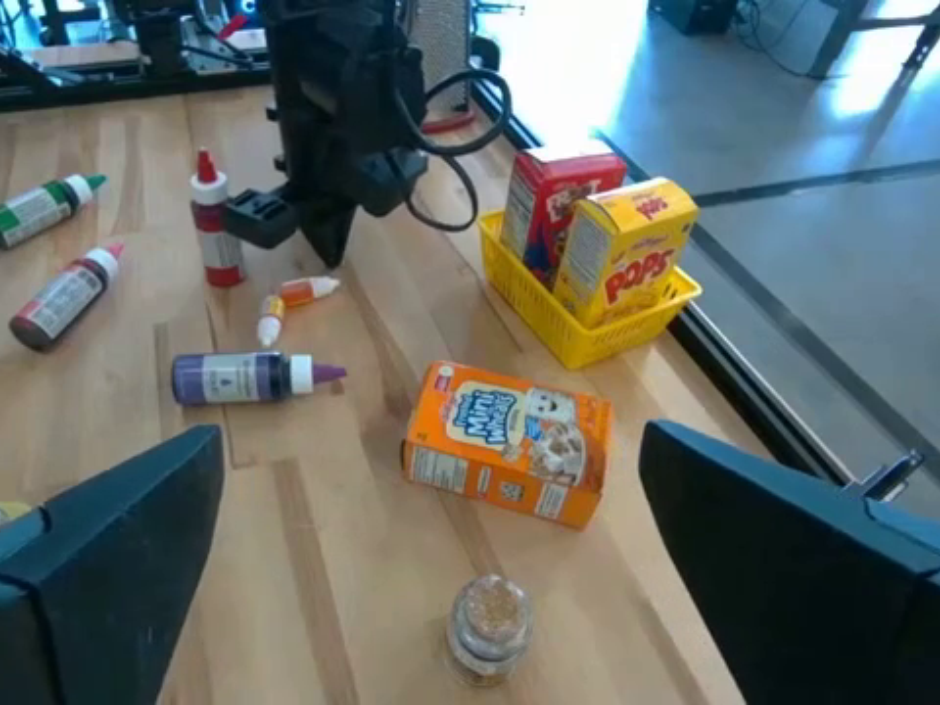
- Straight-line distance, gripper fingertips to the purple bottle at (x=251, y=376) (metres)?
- ~0.343 m
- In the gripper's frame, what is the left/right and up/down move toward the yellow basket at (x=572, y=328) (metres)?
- 0.123 m right, 0.094 m down
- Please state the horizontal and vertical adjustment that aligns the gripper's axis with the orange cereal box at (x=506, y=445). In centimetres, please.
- 6.1 cm right, 13.7 cm down
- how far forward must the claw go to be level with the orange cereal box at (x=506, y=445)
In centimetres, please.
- ~24.6 cm
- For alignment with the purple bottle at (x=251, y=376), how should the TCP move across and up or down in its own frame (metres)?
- 0.104 m left, 0.118 m down
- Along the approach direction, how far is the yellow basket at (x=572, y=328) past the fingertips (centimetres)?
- ~34.0 cm
